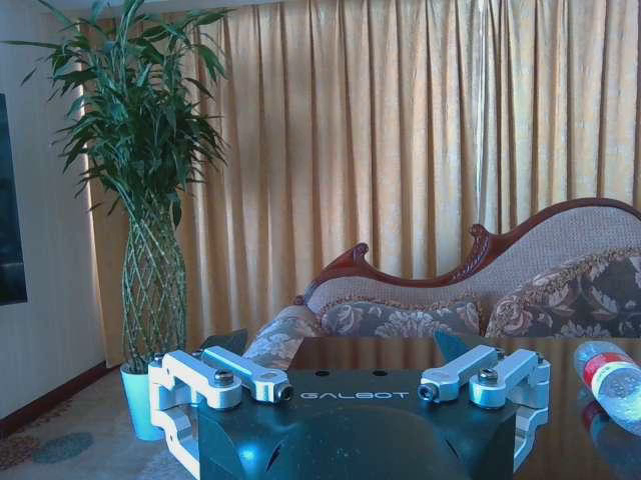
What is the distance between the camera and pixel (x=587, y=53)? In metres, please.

2.29 meters

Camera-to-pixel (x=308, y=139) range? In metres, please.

2.47 meters

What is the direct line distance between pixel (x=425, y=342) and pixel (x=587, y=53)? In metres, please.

2.42 meters

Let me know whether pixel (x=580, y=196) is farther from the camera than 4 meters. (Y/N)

N

